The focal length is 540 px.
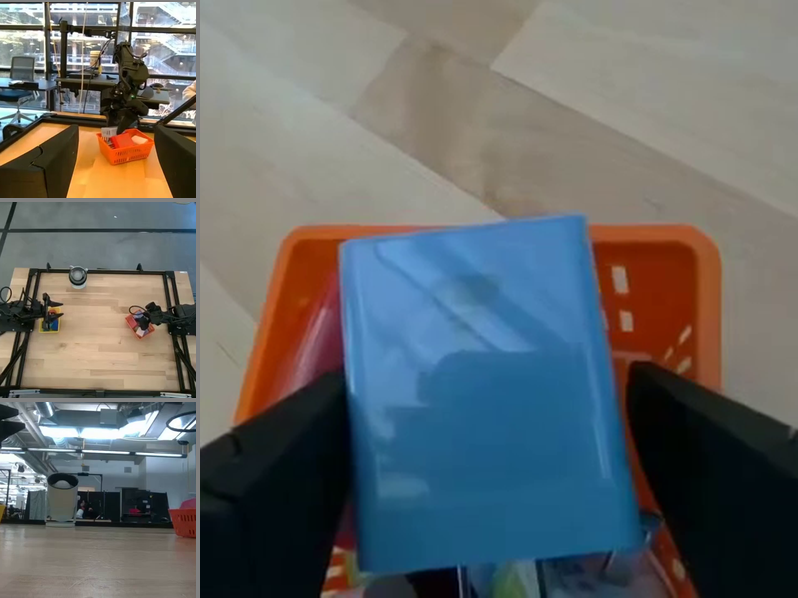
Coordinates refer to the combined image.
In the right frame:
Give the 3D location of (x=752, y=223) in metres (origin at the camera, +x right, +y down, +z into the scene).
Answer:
(0.076, -0.023, 0.171)

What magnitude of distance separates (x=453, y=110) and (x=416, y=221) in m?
0.049

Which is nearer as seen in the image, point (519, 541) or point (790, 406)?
point (519, 541)

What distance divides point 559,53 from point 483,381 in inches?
6.46

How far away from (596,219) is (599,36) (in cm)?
7.5

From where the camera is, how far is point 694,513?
8.6cm

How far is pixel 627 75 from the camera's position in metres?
0.198

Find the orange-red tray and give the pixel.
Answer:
(652, 274)

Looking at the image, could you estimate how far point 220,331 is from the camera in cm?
21.8

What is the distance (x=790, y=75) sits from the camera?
18.1cm

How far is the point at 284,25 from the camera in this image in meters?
0.262

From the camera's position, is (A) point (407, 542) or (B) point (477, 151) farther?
(B) point (477, 151)

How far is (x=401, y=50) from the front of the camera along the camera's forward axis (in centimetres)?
23.4

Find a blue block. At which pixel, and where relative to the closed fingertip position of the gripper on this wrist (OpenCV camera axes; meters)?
[478, 382], offset (-0.004, -0.005, -0.023)

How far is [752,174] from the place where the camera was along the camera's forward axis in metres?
0.175

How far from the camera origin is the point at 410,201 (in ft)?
0.686

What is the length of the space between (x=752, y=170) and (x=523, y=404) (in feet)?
0.425

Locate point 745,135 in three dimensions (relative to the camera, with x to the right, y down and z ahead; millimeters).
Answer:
(78, -52, 179)

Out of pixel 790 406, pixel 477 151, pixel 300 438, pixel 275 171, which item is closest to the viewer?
pixel 300 438
